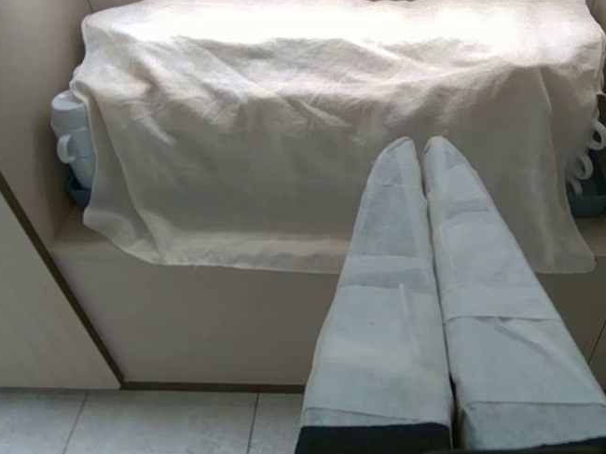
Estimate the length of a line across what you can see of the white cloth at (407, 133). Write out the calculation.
Real size ≈ 67.3 cm
Endpoints: (92, 132), (588, 135)
Apparent size = √((588 − 92)² + (135 − 132)²) = 496 px
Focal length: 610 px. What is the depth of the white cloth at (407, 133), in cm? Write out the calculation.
Depth = focal length × real size / apparent size = 610 × 67.3 / 496 = 82.8 cm
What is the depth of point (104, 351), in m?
1.038
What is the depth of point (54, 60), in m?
0.865
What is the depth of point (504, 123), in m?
0.790
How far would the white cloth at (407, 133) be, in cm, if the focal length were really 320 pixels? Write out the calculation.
Depth = focal length × real size / apparent size = 320 × 67.3 / 496 = 43.4 cm
